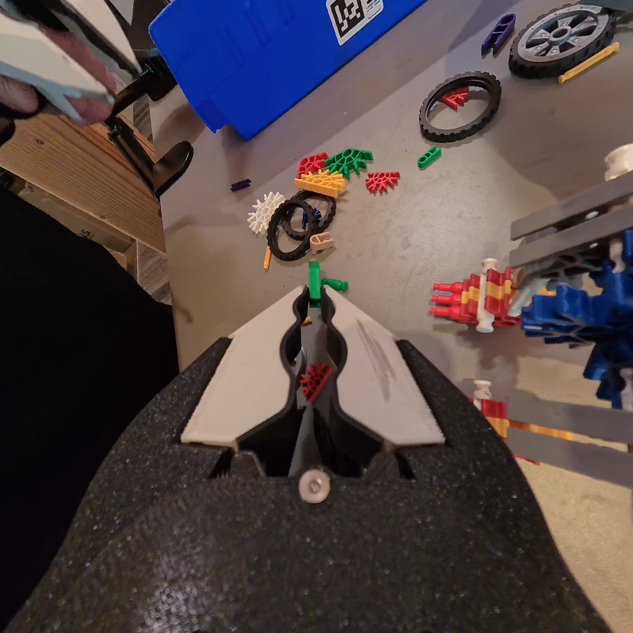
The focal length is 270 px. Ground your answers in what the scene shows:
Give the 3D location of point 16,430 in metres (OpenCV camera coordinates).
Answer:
(-0.156, 0.059, 0.138)

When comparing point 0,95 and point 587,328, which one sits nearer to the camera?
point 587,328

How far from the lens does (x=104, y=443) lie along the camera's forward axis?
0.559 feet

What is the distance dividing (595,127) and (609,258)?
12.4 cm

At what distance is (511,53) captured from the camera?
0.159m

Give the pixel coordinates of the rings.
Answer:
(296,222)

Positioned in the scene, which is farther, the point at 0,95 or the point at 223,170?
the point at 223,170

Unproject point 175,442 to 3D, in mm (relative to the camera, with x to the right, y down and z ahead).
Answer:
(-33, 30, 63)

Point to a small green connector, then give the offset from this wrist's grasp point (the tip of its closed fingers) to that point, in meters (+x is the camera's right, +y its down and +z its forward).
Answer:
[313, 279], offset (-0.002, -0.005, -0.008)

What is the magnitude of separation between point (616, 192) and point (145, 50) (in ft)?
1.465

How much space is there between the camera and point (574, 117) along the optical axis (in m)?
0.138

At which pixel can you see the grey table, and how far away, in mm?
(394, 239), 164 mm

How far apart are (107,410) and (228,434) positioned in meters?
0.167

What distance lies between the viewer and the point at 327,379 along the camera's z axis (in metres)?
0.155

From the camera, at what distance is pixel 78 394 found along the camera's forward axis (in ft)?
0.544

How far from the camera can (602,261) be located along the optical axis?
0.222ft

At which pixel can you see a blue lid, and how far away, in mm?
(256, 61), 220 mm

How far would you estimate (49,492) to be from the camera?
5.66 inches

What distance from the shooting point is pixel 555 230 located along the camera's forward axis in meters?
0.075

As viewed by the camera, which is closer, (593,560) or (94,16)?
(593,560)

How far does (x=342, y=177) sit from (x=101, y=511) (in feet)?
0.681
